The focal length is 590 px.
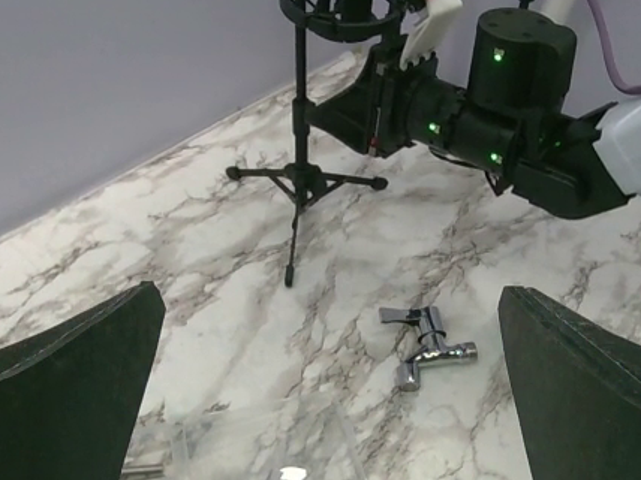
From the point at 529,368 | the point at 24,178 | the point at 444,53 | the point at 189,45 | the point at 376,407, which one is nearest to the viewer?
the point at 529,368

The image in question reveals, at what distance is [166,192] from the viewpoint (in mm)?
722

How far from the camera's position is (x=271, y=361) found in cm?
56.4

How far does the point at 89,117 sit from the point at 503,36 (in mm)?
477

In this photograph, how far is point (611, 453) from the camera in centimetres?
8.4

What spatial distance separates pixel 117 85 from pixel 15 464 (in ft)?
2.154

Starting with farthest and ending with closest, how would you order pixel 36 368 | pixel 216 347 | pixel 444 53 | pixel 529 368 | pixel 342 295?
pixel 444 53 → pixel 342 295 → pixel 216 347 → pixel 529 368 → pixel 36 368

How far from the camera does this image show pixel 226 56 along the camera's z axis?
0.782 meters

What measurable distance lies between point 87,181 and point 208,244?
0.602 ft

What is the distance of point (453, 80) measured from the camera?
90.0 centimetres

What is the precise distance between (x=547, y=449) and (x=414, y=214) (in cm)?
59.9

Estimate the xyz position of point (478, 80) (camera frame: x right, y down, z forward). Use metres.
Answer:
(0.121, -0.123, 0.441)

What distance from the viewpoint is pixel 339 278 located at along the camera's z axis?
2.076 feet

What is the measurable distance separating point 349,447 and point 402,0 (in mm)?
368

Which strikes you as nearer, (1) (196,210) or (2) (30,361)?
(2) (30,361)

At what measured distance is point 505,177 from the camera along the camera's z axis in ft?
1.546

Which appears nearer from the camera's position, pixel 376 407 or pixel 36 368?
pixel 36 368

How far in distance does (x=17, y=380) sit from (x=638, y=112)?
405mm

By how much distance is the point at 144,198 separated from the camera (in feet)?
2.346

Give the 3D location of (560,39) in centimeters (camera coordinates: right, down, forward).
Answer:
(17.3, -14.5, 40.8)

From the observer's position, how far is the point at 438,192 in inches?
28.80

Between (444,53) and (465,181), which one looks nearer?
(465,181)

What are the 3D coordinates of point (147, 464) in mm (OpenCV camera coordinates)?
(-142, 185, 495)
